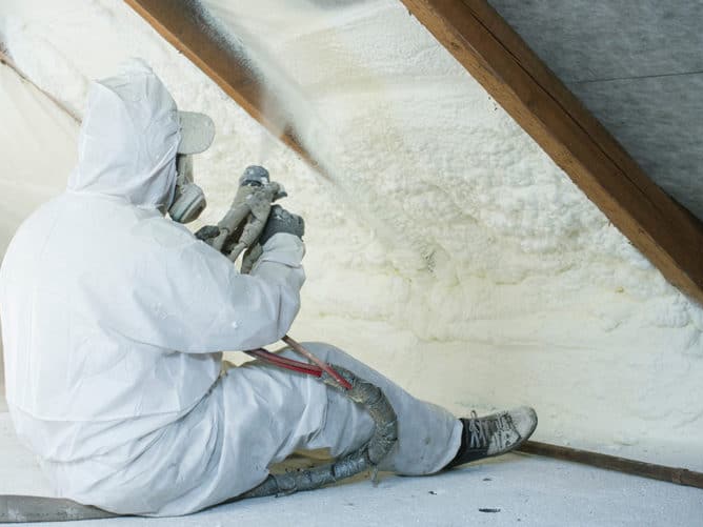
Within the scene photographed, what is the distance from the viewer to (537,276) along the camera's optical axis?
2810mm

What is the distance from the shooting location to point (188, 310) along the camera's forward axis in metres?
1.81

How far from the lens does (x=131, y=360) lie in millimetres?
1809

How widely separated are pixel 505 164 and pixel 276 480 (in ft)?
3.20

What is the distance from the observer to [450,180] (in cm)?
268

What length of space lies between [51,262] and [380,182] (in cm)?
127

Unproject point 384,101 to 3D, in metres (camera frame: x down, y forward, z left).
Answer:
(-0.43, 2.60, -0.09)

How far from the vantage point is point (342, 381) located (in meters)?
2.02

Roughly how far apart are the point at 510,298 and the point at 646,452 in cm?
65

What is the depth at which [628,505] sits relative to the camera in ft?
6.39

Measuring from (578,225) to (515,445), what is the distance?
0.60m

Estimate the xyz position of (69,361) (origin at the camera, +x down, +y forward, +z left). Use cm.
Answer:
(18, 180, 51)

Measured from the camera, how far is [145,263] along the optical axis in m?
1.79

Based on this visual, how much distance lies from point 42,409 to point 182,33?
4.06 feet

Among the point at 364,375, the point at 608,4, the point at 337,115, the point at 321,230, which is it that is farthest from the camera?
the point at 321,230

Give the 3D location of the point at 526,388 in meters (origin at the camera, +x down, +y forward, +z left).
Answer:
(0.36, 2.88, -0.51)

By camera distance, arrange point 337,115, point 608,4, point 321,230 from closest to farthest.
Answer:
point 608,4 → point 337,115 → point 321,230

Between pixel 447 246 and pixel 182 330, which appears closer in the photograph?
pixel 182 330

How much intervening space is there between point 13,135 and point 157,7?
1179mm

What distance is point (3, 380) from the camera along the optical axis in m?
3.18

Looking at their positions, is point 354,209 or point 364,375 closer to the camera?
point 364,375

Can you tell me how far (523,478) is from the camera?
2.19m

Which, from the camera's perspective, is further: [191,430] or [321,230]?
[321,230]
